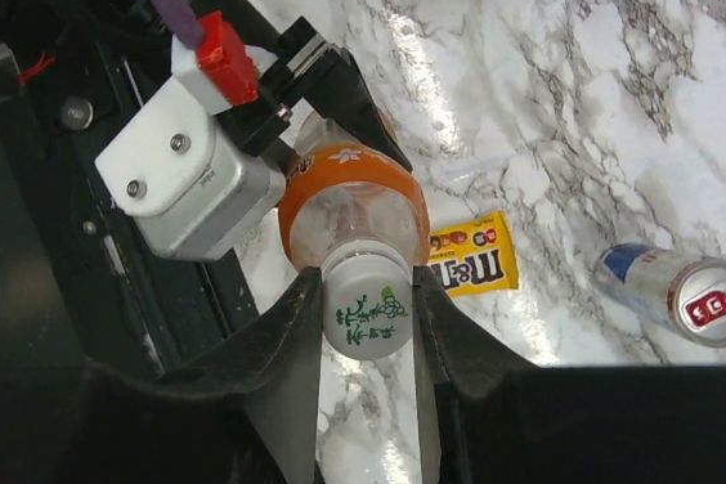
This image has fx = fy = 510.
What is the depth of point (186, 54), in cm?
12.5
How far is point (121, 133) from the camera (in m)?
0.155
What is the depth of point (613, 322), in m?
0.426
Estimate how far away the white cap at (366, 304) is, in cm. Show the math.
True span ≈ 3.5 cm
Opposite edges: (366, 240), (366, 358)
Span in the image = 358 − 240 = 118 px
Distance = focal length × true span ÷ span in the image = 510 × 3.5 ÷ 118 = 15.1 cm
